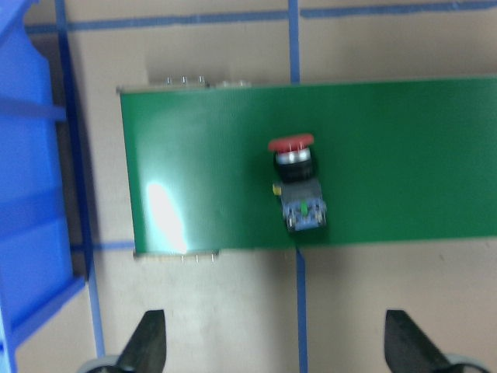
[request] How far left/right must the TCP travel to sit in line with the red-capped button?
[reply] About 1.1 in right.
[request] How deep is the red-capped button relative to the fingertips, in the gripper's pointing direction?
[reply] It's 6.6 in.
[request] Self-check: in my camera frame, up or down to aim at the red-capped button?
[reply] Go up to aim at the red-capped button.
